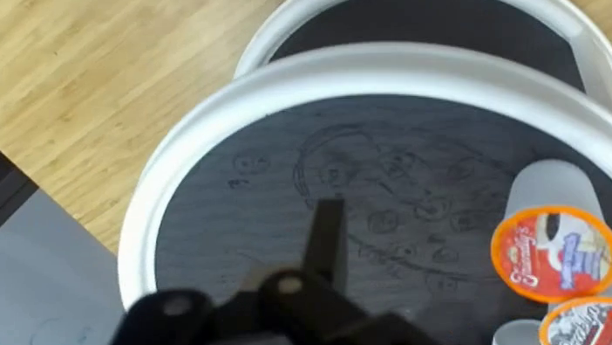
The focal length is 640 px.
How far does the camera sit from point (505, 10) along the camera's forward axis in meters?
0.387

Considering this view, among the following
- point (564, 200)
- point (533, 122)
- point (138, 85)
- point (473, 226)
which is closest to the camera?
point (564, 200)

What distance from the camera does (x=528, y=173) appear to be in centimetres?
25.9

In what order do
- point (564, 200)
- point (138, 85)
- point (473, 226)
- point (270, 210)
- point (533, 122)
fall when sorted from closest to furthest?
point (564, 200)
point (533, 122)
point (473, 226)
point (270, 210)
point (138, 85)

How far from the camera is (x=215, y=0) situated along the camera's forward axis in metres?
0.458

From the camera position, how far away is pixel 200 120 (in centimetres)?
29.1

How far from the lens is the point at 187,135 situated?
29.6 cm

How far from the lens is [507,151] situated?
0.871 feet

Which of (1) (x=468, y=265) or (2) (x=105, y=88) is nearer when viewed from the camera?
(1) (x=468, y=265)

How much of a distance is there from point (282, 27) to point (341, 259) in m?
0.309

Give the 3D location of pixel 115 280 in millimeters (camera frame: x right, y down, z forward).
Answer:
(-324, 187, 1187)

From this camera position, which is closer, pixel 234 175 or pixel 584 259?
pixel 584 259

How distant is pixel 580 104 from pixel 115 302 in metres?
1.042

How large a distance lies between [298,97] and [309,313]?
0.169m

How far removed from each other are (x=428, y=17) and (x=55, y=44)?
0.938 feet

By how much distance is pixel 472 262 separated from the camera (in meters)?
0.307

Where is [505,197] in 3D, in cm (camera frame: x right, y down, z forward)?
(9.0, 1.2, 28.0)

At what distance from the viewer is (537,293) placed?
248 millimetres

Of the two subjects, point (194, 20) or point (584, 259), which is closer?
point (584, 259)

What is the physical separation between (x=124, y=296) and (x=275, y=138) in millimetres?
133

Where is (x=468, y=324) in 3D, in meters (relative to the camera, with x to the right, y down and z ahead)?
(0.085, 0.080, 0.330)

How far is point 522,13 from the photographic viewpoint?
1.262 feet

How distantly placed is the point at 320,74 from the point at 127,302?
0.175m
